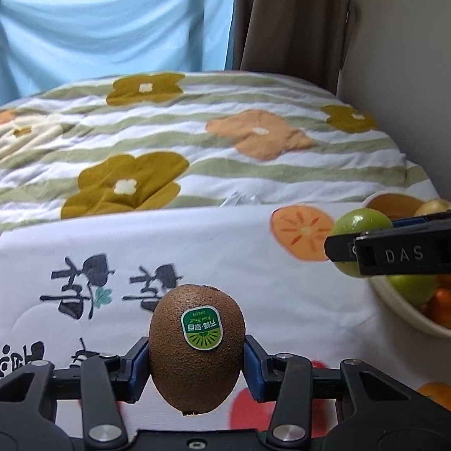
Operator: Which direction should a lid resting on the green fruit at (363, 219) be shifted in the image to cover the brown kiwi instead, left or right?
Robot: Left
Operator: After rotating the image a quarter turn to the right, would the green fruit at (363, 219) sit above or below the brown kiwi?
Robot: Below
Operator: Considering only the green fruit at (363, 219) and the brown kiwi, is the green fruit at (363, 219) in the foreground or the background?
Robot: The background
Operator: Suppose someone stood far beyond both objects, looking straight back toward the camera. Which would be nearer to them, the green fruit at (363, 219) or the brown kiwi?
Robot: The green fruit
